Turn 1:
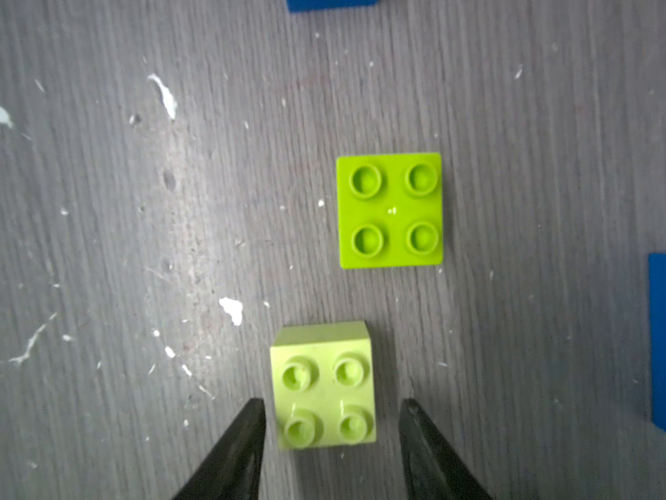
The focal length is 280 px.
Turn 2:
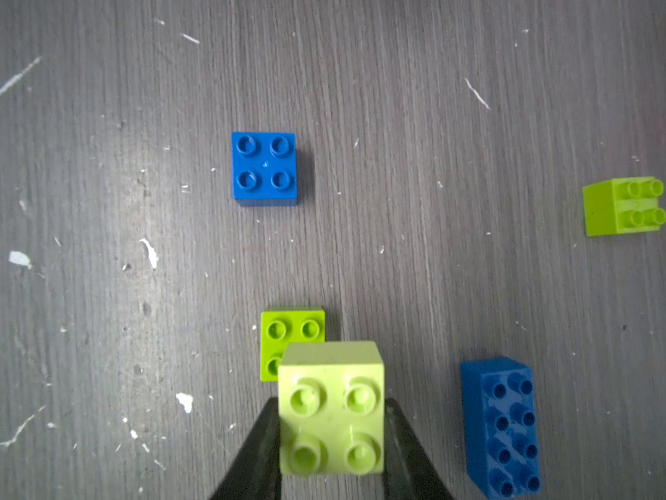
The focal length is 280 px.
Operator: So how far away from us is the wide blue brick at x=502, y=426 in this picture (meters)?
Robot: It's 0.147 m away.
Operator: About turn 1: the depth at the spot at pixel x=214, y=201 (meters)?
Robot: 0.104 m.
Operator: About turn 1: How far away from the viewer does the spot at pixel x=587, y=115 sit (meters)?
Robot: That's 0.099 m.
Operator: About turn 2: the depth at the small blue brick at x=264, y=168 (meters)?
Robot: Close to 0.141 m.
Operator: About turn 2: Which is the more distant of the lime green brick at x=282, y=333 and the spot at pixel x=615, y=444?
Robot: The spot at pixel x=615, y=444, I'd say.
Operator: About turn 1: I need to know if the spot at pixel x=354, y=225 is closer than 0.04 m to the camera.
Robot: no
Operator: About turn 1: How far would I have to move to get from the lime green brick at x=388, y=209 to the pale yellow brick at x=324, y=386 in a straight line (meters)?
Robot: approx 0.054 m
